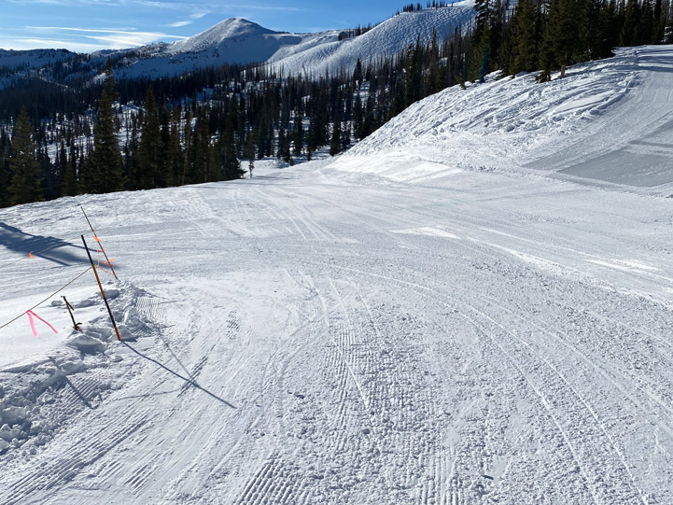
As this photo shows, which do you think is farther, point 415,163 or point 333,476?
point 415,163

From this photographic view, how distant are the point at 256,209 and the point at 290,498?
41.9 feet

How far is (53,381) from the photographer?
4582mm

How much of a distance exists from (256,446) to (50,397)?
2054 millimetres

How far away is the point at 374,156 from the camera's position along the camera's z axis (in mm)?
32514

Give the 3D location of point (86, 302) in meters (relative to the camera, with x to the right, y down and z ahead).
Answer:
(-3.59, 0.72, 6.72)

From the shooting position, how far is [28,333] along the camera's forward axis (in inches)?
220

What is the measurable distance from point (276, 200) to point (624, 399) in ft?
46.0

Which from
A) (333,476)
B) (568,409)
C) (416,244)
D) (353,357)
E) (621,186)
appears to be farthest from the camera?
(621,186)

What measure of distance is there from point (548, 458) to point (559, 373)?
4.95 feet

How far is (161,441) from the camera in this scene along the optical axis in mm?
3984

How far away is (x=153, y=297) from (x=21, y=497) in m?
4.32

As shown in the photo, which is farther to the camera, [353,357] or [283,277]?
[283,277]

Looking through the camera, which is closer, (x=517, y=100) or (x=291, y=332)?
(x=291, y=332)

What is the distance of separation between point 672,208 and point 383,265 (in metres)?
9.05

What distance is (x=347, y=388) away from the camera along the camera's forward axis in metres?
4.88

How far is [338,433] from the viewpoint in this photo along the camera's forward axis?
13.7 feet

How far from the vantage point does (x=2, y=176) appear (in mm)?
48285

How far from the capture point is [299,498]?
11.3 feet

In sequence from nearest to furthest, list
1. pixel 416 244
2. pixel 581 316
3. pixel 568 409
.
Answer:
pixel 568 409, pixel 581 316, pixel 416 244

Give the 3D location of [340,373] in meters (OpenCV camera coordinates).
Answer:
(0.03, 1.31, 5.17)

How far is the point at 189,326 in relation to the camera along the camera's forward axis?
6.37 metres

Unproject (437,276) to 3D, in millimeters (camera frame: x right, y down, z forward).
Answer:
(1791, 426, 8536)
